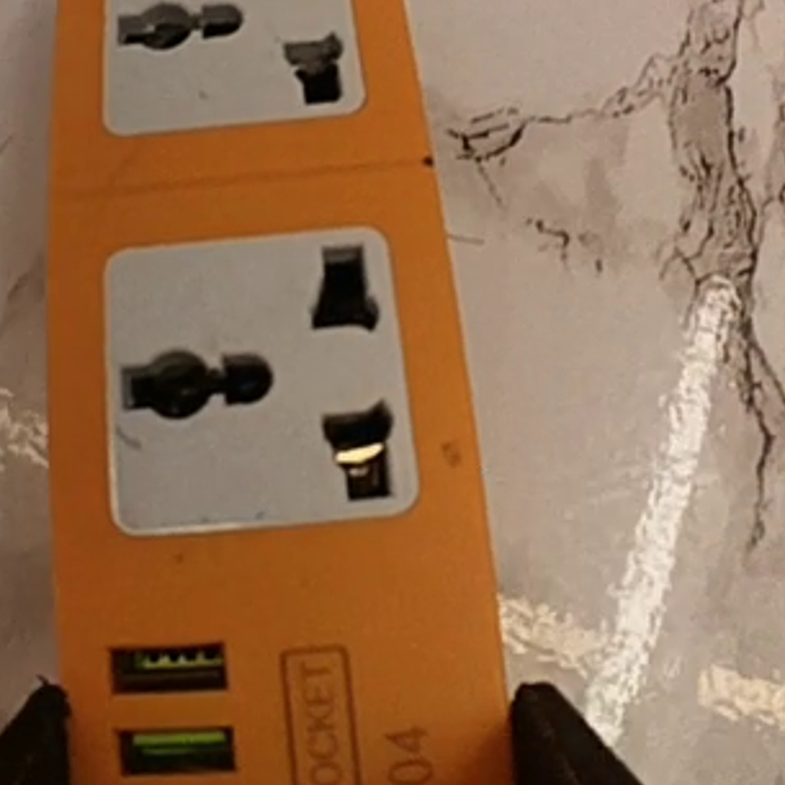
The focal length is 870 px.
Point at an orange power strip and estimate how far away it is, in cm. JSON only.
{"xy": [284, 655], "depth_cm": 8.7}
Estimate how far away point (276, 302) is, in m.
0.101
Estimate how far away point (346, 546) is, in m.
0.091
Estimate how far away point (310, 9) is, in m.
0.115
